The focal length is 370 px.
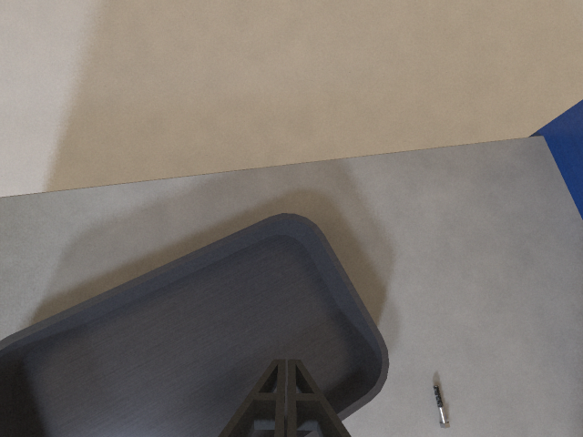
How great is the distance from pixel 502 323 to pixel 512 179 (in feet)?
0.648

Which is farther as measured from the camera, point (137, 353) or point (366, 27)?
point (366, 27)

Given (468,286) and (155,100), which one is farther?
(155,100)

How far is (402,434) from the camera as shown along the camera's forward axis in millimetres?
369

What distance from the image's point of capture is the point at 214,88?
1359mm

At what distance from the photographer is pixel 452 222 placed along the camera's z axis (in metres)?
0.461

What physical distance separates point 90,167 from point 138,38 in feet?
1.809

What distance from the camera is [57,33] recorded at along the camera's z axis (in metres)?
1.321

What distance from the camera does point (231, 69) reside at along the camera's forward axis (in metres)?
1.401

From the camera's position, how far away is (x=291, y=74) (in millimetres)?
1444

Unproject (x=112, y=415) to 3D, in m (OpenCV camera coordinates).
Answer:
(-0.161, 0.177, 0.330)

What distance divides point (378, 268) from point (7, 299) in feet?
1.239

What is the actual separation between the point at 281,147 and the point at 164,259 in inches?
39.07

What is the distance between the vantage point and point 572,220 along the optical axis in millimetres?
495

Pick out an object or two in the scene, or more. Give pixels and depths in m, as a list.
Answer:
- bolt (441, 409): 0.377 m
- bin (196, 341): 0.362 m

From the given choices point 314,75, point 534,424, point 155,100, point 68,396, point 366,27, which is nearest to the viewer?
point 68,396

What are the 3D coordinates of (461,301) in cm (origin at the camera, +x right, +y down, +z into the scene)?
(19.8, 9.7, 42.8)

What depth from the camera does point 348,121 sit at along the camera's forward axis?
1.416 m
